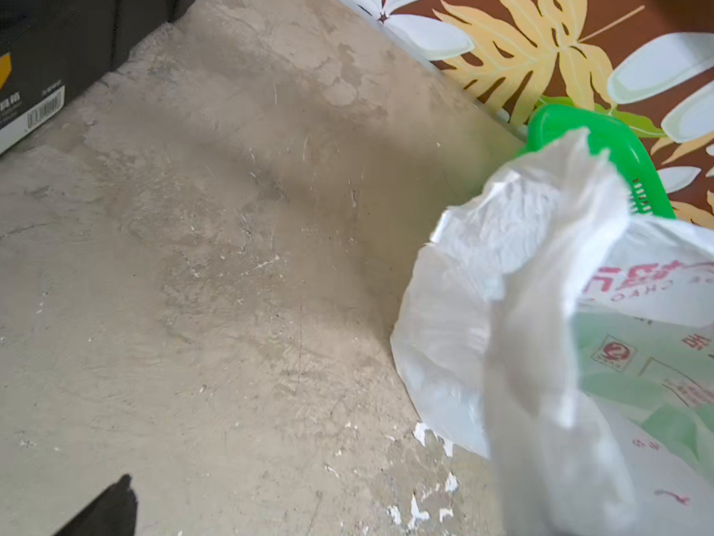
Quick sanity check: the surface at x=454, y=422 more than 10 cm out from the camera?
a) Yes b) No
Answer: a
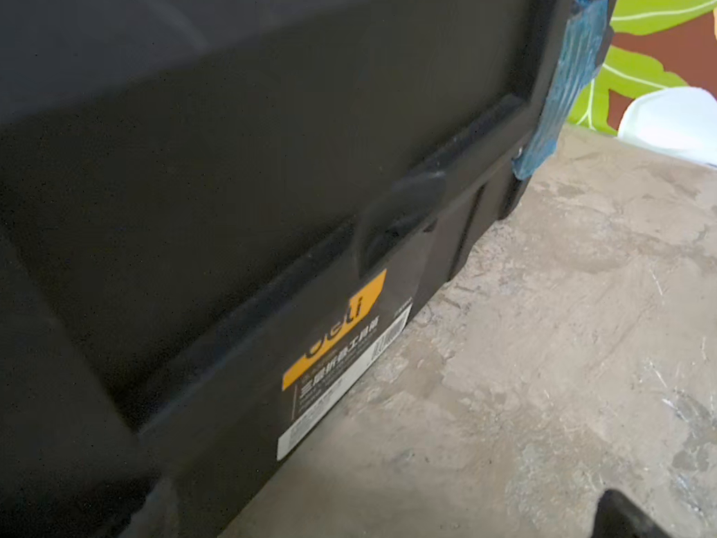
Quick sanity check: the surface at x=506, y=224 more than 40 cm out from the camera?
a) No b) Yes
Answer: a
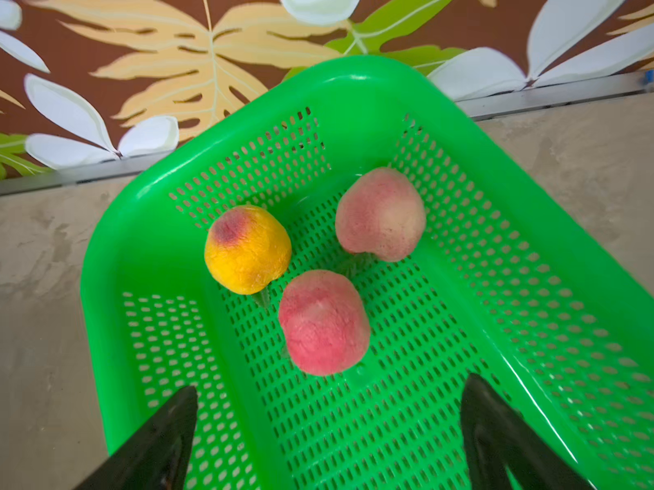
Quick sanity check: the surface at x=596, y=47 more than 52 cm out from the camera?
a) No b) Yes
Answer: a
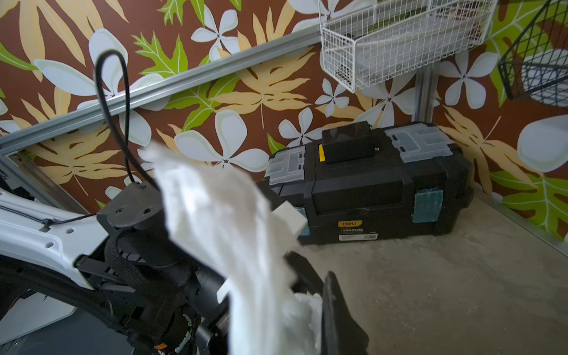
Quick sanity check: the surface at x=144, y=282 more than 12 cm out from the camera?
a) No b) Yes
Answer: b
